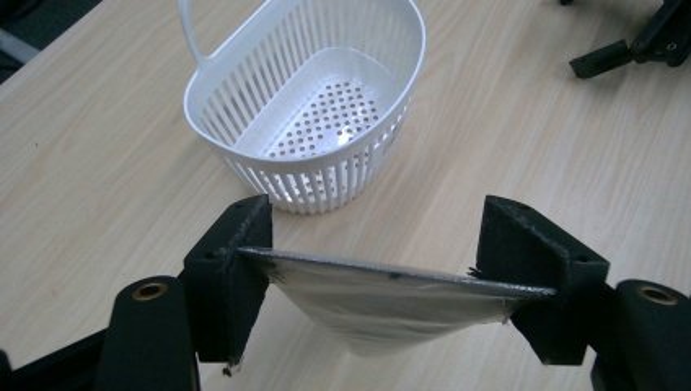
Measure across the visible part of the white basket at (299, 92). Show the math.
Actual span ~ 12.8 cm
Edge pixels: (184, 106), (406, 106)
Span in the image = 406 - 184 = 222 px
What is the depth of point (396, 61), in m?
0.272
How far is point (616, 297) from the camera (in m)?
0.064
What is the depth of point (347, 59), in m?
0.311
